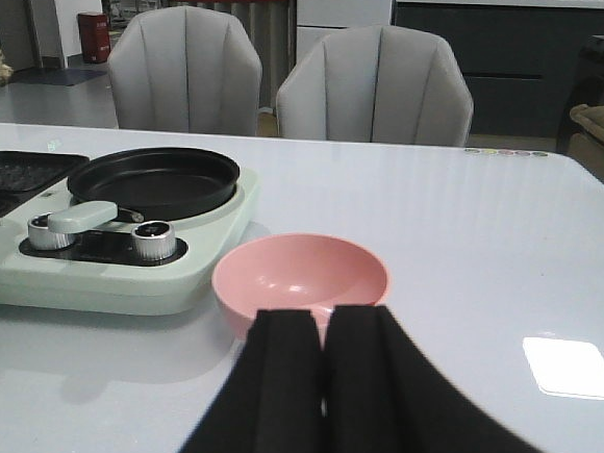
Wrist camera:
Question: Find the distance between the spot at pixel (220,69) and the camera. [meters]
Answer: 1.736

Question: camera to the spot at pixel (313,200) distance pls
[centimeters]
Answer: 66.4

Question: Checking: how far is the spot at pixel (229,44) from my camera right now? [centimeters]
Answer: 170.1

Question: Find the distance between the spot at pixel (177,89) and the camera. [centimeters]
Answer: 176.8

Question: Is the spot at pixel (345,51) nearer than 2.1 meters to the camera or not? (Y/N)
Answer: Y

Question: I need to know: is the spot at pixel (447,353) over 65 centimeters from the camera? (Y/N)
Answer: N

